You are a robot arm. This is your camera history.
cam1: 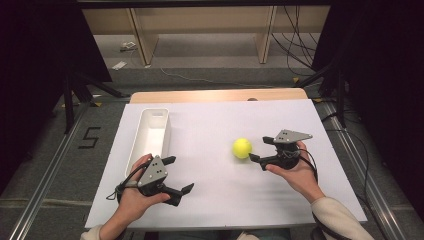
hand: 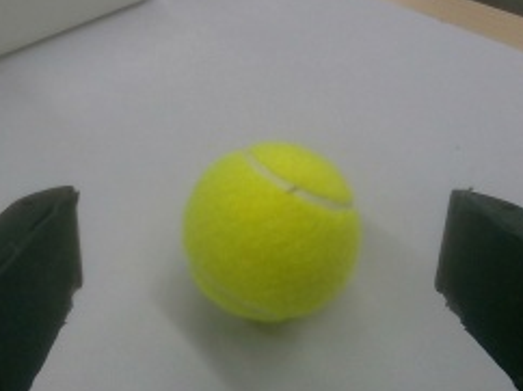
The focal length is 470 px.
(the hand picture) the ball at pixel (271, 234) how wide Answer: 62 millimetres
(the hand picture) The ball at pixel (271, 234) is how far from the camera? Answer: 153 millimetres
